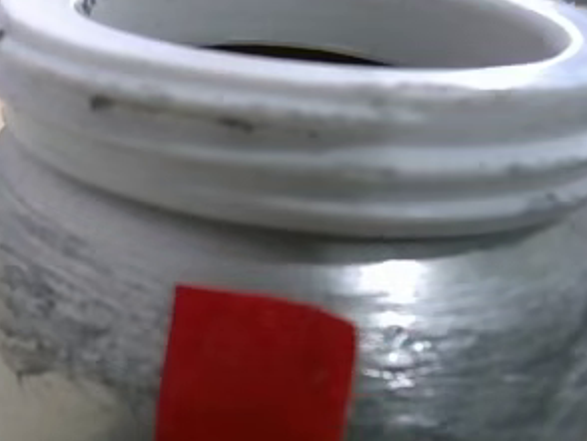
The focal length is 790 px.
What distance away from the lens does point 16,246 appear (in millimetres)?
54

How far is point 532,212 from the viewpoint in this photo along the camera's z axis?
5.7 cm

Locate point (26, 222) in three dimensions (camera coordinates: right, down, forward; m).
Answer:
(-0.019, 0.000, 0.054)

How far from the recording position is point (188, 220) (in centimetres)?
5.3

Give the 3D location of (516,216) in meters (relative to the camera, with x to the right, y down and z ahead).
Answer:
(0.015, 0.000, 0.056)

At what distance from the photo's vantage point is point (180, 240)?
0.173 feet

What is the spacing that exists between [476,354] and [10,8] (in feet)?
0.133

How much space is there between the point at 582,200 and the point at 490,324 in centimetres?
1.1

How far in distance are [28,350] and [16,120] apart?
0.65 inches

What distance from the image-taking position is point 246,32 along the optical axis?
7.2 centimetres

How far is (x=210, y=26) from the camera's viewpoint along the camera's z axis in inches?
2.76

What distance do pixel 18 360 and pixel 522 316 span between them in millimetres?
36

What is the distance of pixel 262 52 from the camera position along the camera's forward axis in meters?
0.073

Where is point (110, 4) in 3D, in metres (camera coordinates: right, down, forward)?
(-0.015, -0.017, 0.063)

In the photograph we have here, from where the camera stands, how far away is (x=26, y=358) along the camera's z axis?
2.09 inches

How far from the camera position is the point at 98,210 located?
5.3 centimetres
